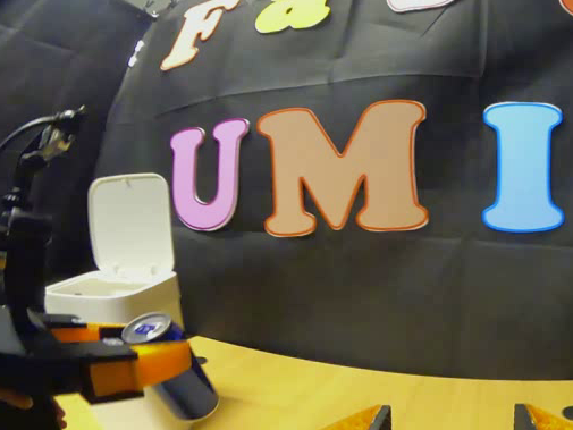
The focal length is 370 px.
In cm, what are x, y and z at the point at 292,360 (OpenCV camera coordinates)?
(-0.6, 37.4, 82.2)

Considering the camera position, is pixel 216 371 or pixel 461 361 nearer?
pixel 461 361

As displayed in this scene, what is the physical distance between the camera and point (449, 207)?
66.2 centimetres

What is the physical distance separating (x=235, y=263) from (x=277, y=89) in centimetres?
48.0

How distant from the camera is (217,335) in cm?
96.7

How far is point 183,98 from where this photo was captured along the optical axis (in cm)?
104.0

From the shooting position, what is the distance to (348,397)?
0.608m

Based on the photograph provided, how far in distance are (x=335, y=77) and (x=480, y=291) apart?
0.616 meters

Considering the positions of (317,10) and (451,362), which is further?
(317,10)

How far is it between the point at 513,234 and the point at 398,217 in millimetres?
227

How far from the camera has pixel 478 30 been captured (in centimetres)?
65.8

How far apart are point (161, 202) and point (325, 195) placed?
344 millimetres

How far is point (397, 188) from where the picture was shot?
714 millimetres

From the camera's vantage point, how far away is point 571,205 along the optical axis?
545mm

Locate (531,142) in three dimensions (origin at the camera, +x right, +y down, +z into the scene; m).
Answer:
(0.442, -0.177, 0.588)

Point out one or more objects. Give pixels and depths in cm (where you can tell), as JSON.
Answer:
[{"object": "bin", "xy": [132, 297], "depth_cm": 49.0}, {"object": "can", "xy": [188, 397]}]

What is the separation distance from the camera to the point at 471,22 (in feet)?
2.190

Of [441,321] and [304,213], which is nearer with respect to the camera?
[441,321]
